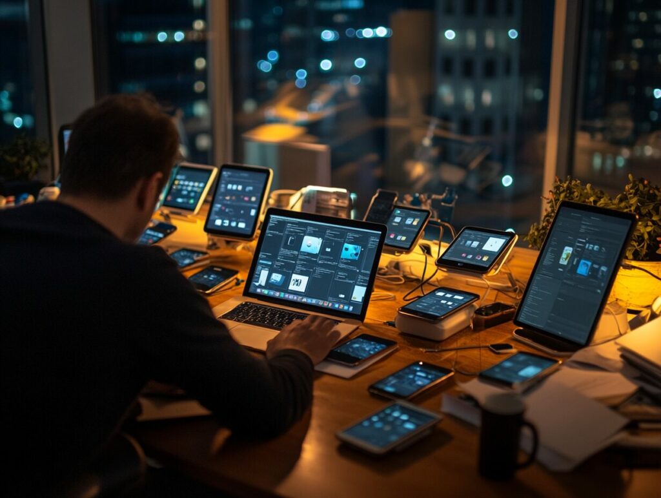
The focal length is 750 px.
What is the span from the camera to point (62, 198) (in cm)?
154

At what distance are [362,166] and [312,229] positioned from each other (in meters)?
4.02

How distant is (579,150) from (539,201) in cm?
37

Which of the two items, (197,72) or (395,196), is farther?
(197,72)

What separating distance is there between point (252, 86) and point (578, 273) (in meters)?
3.46

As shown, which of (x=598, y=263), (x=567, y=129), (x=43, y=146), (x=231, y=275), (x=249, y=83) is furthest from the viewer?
(x=249, y=83)

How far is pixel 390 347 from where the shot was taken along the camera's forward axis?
6.76 feet

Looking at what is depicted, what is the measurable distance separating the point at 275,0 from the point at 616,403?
14.1ft

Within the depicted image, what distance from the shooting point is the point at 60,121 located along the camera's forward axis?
15.4 feet

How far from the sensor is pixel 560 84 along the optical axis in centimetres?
337

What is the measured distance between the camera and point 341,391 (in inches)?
72.2

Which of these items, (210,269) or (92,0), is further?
(92,0)

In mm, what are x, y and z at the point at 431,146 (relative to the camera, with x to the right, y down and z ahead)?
(767, -774, 5664)

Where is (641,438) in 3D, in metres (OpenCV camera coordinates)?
(0.64, 0.39, 1.53)

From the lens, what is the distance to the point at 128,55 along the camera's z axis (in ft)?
17.1

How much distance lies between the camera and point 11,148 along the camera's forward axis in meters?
4.02

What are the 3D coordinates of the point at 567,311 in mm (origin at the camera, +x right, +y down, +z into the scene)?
(652, 172, 2051)

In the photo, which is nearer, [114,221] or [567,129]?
[114,221]

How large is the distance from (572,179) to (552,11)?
4.16 ft

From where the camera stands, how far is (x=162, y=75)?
527cm

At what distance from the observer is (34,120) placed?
15.8ft

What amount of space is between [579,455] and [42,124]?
13.9 feet

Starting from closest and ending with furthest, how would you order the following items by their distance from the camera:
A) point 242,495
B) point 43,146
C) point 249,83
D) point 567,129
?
point 242,495 < point 567,129 < point 43,146 < point 249,83
